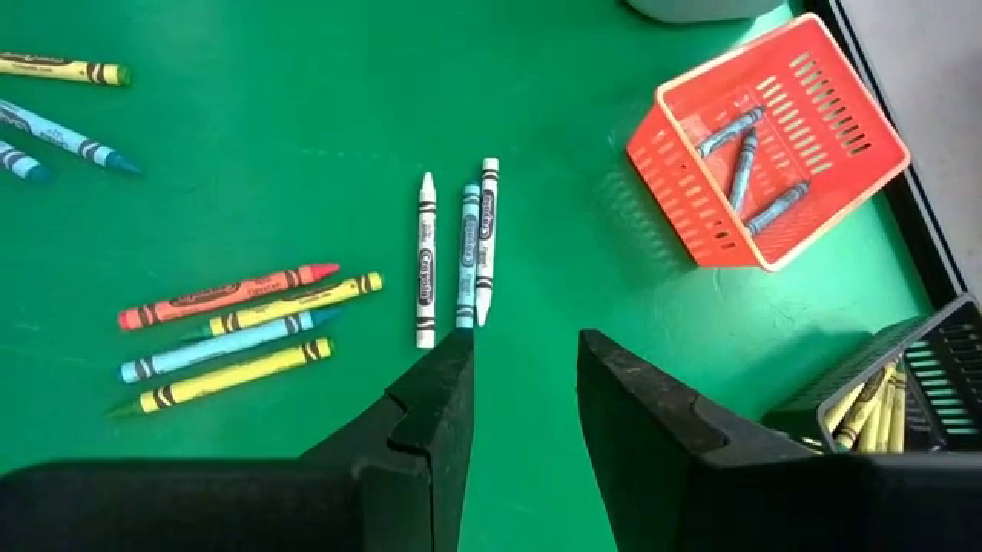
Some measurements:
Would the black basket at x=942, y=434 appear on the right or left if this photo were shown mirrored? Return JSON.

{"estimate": "left"}

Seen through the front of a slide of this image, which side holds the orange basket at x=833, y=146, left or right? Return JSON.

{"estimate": "right"}

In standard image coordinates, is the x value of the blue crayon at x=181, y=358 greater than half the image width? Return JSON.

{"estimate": "no"}

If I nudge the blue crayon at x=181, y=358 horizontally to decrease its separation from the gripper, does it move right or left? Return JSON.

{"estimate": "right"}

